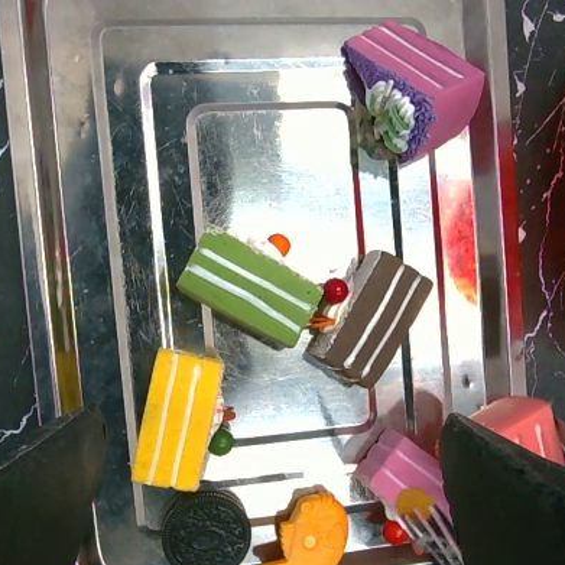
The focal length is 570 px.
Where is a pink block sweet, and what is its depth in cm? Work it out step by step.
Pixel: (419, 90)
Edge pixels: (367, 107), (462, 58)
Size in pixels = √((462 − 367)² + (107 − 58)²) = 107 px
Actual size ≈ 4.8 cm
Depth = focal length × actual size ÷ size in pixels = 570 × 4.8 ÷ 107 = 25.6 cm
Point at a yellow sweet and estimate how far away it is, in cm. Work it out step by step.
Pixel: (185, 389)
Edge pixels: (163, 486), (192, 356)
Size in pixels = √((192 − 163)² + (486 − 356)²) = 133 px
Actual size ≈ 6.2 cm
Depth = focal length × actual size ÷ size in pixels = 570 × 6.2 ÷ 133 = 26.6 cm
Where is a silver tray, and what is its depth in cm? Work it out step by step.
Pixel: (168, 119)
Edge pixels: (29, 316), (517, 280)
Size in pixels = √((517 − 29)² + (316 − 280)²) = 489 px
Actual size ≈ 25.6 cm
Depth = focal length × actual size ÷ size in pixels = 570 × 25.6 ÷ 489 = 29.8 cm
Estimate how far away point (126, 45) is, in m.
0.28
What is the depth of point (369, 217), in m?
0.30
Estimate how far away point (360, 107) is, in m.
0.30
